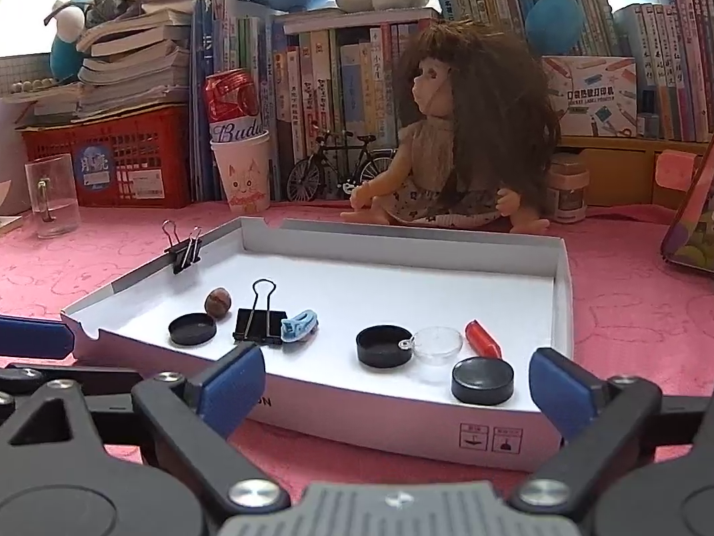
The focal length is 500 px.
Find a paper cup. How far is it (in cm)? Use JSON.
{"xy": [242, 162], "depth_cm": 59.1}
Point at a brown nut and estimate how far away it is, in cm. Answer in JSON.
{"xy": [216, 304], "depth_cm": 32.9}
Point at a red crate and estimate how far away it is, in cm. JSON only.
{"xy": [131, 159], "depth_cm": 67.3}
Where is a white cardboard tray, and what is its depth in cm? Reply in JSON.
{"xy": [361, 277], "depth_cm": 40.5}
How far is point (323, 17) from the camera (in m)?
0.616
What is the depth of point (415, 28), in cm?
60.0
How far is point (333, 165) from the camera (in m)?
0.652
